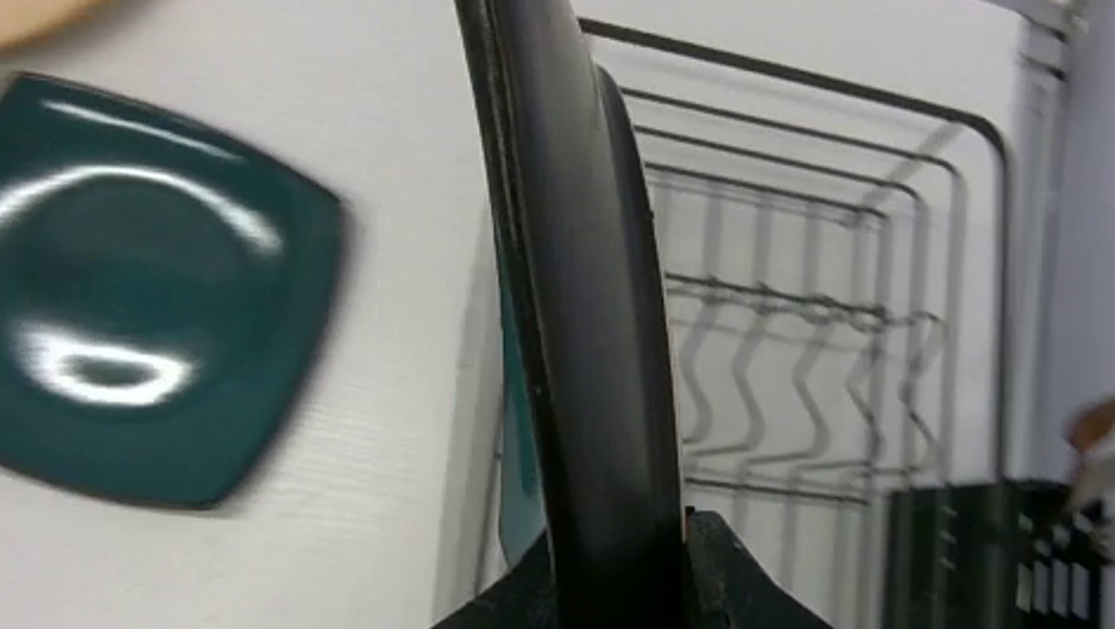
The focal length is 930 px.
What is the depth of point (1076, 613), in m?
0.447
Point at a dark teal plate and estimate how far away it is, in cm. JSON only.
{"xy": [112, 292], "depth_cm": 45.2}
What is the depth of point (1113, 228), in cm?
61.7
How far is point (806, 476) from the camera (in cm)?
52.6
